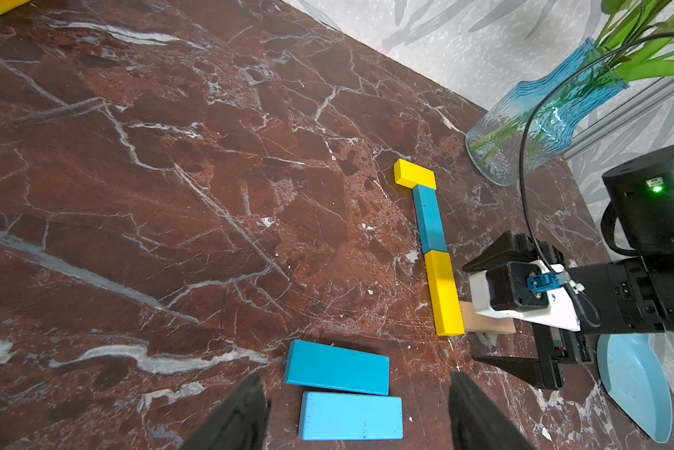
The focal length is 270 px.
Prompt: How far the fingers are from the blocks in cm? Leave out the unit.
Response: 23.1

